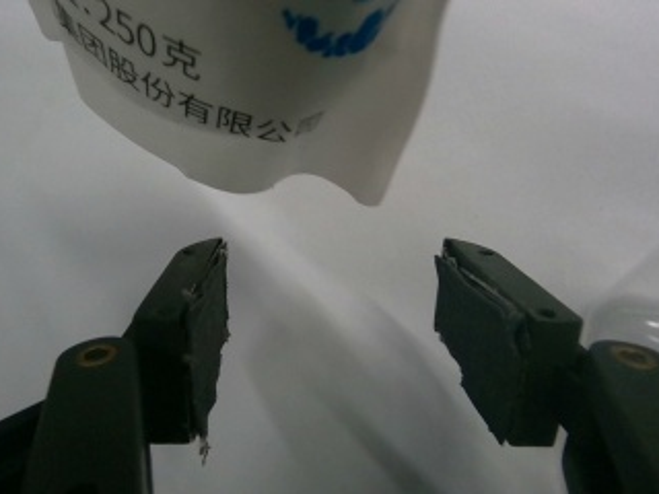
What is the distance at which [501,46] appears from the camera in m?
0.211

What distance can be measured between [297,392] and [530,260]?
8.2cm

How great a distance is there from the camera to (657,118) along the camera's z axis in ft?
0.608

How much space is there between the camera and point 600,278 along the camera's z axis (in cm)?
14.0

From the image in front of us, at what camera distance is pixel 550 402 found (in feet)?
0.233

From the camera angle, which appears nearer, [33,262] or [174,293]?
[174,293]

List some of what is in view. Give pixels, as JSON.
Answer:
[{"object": "pouch", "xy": [270, 114]}]

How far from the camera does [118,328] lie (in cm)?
12.0

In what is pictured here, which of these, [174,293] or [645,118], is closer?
[174,293]

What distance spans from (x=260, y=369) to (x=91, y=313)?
51mm

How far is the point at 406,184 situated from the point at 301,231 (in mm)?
42

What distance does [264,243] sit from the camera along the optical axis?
0.140 meters

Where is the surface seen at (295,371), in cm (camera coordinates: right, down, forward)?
(-0.9, 3.3, 11.7)

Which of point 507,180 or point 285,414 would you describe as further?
point 507,180

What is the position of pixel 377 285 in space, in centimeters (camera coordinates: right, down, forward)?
(1.4, 1.1, 13.4)

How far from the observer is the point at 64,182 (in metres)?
0.149

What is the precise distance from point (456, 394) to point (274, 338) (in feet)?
0.161

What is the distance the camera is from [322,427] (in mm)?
109
